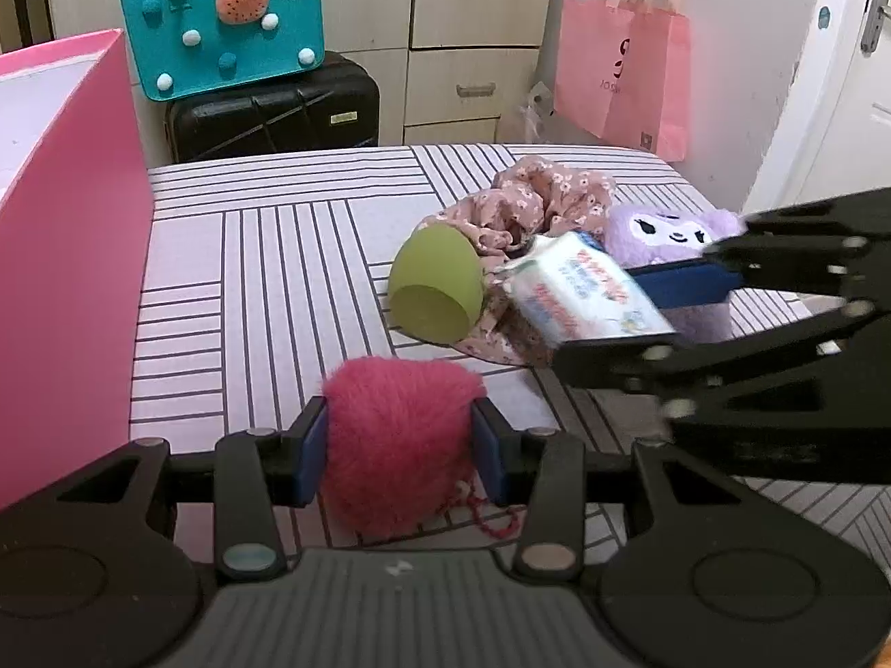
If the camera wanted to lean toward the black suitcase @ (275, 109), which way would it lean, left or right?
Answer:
left
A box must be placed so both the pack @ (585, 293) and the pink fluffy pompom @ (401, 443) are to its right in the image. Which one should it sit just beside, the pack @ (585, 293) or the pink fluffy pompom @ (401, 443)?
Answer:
the pink fluffy pompom
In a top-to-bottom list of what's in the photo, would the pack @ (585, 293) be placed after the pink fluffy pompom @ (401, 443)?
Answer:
no
